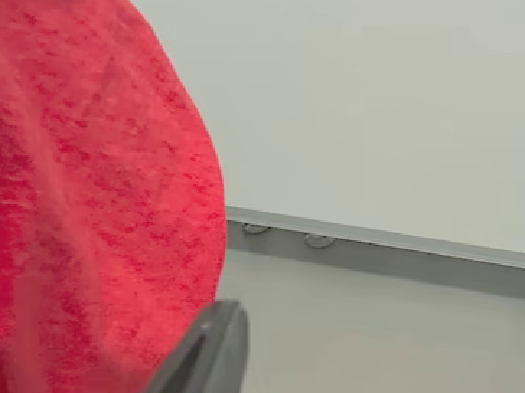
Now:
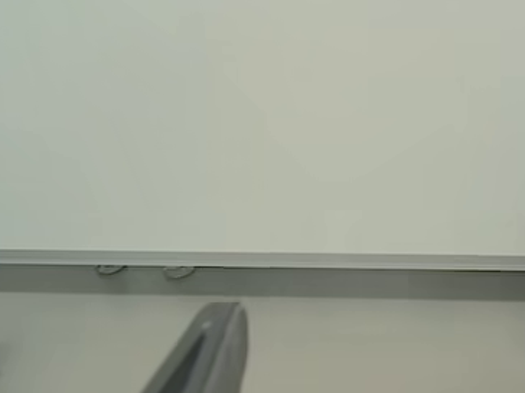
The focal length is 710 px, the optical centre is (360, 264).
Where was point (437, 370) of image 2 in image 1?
out of view
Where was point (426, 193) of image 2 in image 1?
out of view
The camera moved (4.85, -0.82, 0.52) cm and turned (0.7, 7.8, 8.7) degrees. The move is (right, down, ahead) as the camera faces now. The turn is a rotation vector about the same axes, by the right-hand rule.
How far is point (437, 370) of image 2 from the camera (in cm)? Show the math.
Same point in image 1: out of view, so can't triangulate
Depth by eye ~ 75.2 cm
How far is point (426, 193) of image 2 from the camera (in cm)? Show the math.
Same point in image 1: out of view, so can't triangulate
Depth by eye ~ 74.5 cm
